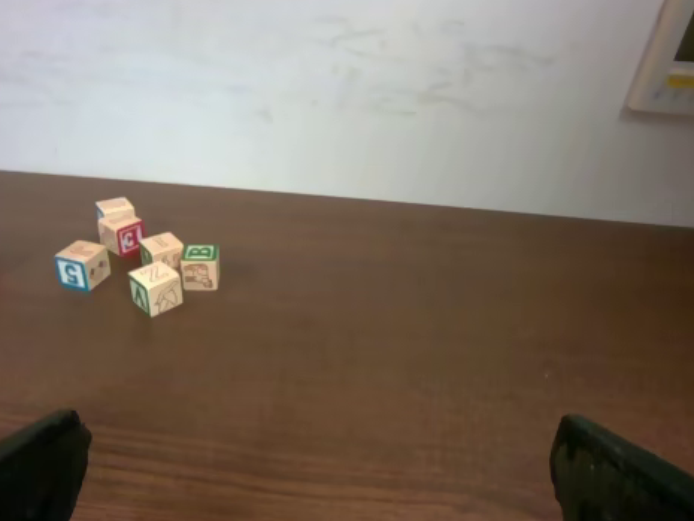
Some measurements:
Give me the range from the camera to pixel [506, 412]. about 33.6 cm
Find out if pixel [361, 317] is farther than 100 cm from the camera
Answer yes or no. no
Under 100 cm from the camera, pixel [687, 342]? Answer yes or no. yes
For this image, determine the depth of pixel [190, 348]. about 35.5 cm
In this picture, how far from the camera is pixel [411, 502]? about 27.0 cm
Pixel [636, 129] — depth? about 58.7 cm
